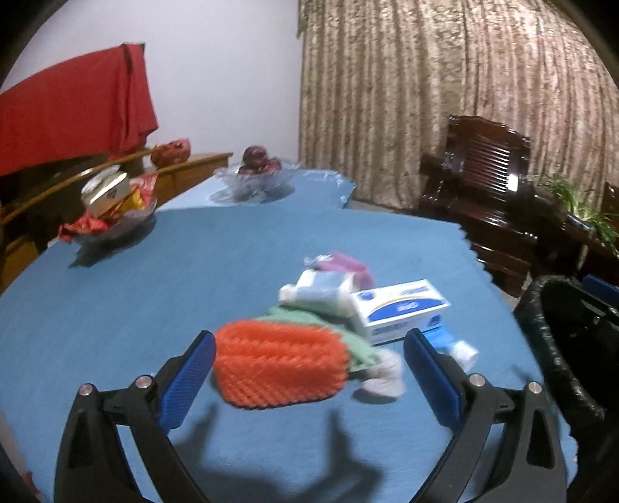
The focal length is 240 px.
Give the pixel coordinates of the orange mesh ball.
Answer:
(280, 367)

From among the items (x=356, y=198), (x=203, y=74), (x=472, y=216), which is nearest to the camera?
(x=472, y=216)

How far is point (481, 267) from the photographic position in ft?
1.196

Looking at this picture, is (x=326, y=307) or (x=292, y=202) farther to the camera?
(x=292, y=202)

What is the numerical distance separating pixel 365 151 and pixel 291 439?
232.0 centimetres

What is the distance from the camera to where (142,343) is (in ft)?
0.723

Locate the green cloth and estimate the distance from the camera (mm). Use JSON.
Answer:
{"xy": [309, 319], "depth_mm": 249}

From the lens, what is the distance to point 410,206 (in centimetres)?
205.0

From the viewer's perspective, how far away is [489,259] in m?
1.045

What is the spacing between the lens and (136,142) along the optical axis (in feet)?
2.739

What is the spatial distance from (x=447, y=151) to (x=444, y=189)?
0.502 meters

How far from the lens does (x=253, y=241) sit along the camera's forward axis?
42.8cm

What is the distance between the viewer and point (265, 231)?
0.461 metres

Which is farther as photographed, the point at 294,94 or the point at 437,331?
the point at 294,94

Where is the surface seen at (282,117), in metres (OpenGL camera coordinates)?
(-0.278, 1.473, -2.058)

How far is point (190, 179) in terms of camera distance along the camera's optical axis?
1184mm

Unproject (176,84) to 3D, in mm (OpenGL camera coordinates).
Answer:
(-914, 1228, -1081)

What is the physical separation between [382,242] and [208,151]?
1680 millimetres

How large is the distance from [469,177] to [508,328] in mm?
1646
